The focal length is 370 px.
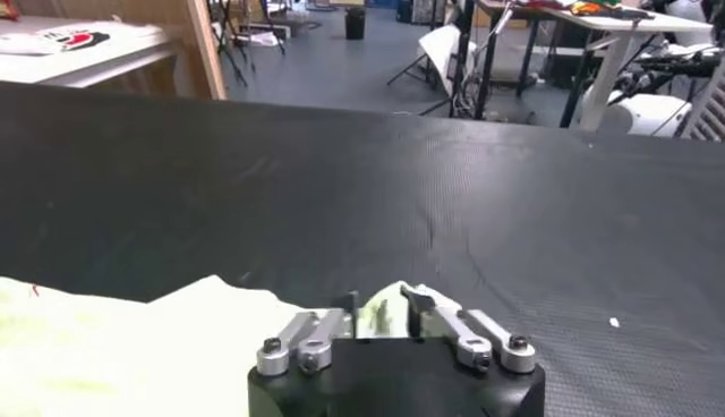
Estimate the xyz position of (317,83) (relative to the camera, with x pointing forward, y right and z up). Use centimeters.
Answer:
(326.7, -41.6, 115.5)

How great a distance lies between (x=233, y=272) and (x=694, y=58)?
4.716ft

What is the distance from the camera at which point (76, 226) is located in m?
0.308

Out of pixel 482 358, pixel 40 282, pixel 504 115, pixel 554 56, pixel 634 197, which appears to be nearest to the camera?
pixel 482 358

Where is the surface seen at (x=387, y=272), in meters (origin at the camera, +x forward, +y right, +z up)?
(0.270, 0.016, -0.041)

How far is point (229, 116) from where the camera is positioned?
49.9 centimetres

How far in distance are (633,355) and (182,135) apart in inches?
18.83

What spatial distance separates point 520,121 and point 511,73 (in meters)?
0.958

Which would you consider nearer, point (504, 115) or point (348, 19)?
point (504, 115)

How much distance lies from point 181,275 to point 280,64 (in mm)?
3907

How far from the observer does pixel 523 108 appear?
9.061 feet

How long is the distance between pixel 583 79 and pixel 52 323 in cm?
231.4

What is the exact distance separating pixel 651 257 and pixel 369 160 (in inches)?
10.34

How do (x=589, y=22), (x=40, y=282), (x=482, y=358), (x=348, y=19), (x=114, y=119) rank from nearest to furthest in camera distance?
(x=482, y=358) < (x=40, y=282) < (x=114, y=119) < (x=589, y=22) < (x=348, y=19)

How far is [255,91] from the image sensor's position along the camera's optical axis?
308.5 centimetres

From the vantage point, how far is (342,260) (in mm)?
279

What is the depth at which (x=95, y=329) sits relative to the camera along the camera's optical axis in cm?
21.9

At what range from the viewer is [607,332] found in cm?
22.9

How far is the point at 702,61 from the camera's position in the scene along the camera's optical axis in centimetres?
107.5

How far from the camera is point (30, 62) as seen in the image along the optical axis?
2.349 ft

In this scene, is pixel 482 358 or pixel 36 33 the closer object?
pixel 482 358

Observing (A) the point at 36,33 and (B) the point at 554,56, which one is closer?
(A) the point at 36,33

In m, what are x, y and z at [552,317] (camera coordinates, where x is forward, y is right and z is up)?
(0.238, 0.120, -0.066)
